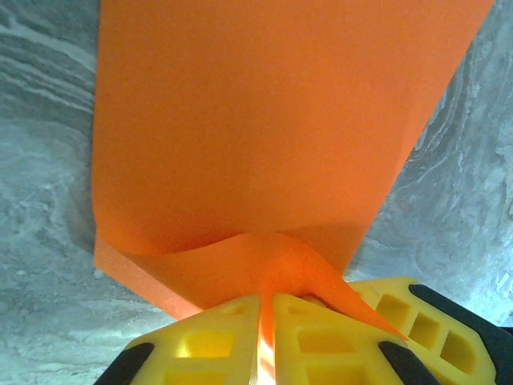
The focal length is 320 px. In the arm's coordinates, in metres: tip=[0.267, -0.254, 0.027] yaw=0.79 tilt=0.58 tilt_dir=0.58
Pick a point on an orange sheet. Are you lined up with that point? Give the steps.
Orange sheet: at (264, 115)
Spot straight below the gripper: (242, 282)
Offset right in the picture ~ 0.008 m
Offset up in the picture ~ 0.054 m
Picture right, in the arm's axes = (cos(yaw), sin(yaw)) = (cos(0.79), sin(0.79)) = (0.704, 0.710)
Picture up, in the arm's axes = (-sin(yaw), cos(yaw)) = (-0.710, 0.704)
Move = offset right * picture right + offset up * picture up = 0.008 * (0.704, 0.710) + 0.054 * (-0.710, 0.704) = (-0.033, 0.044) m
New position = tip + move = (0.267, -0.254) + (-0.033, 0.044) = (0.234, -0.210) m
Distance to move = sqrt((-0.033)**2 + 0.044**2) = 0.055 m
Lined up (within 0.02 m)? 0.055 >= 0.02, so no
